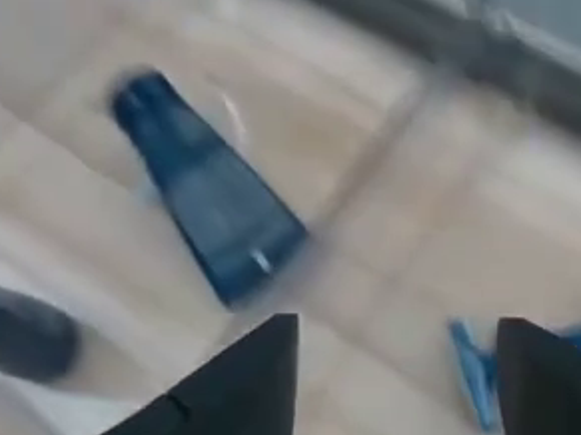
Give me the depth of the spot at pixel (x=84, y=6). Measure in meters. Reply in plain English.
0.341 m.
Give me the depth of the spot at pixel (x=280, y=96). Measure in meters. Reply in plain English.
0.305 m.
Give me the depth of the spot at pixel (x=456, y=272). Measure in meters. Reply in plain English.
0.260 m.
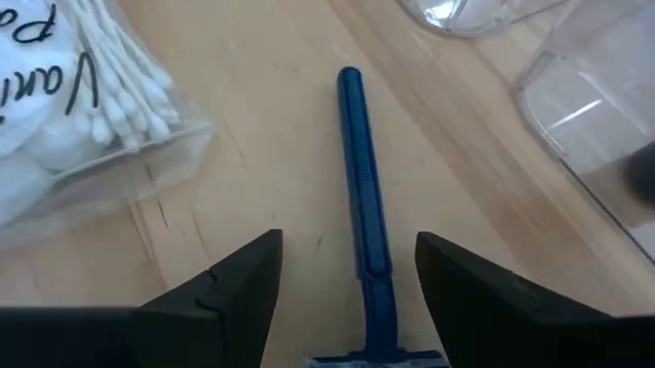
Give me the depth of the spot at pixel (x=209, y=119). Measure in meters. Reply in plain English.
0.128 m.
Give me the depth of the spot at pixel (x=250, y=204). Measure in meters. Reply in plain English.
0.117 m.
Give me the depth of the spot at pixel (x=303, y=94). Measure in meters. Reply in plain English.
0.137 m.
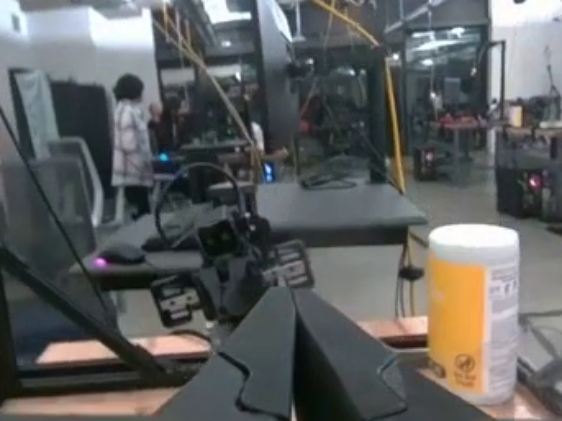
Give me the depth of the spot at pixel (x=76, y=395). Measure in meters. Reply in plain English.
0.744 m.
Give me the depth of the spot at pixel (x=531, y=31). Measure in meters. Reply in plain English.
5.432 m.
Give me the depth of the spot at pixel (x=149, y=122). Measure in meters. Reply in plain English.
4.576 m.
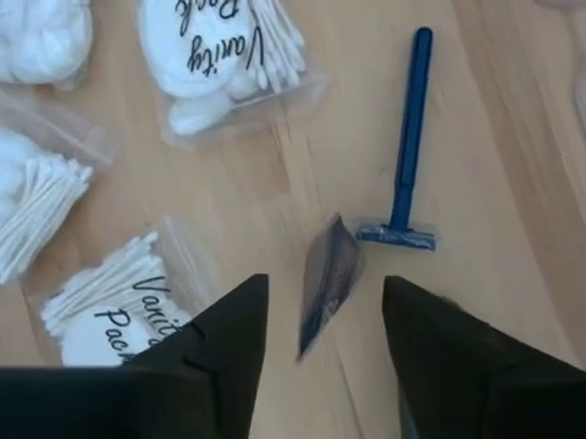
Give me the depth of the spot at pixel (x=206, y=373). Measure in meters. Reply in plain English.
0.057 m.
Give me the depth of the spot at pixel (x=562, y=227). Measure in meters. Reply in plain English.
0.199 m.
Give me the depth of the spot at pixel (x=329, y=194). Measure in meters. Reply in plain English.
0.218 m.
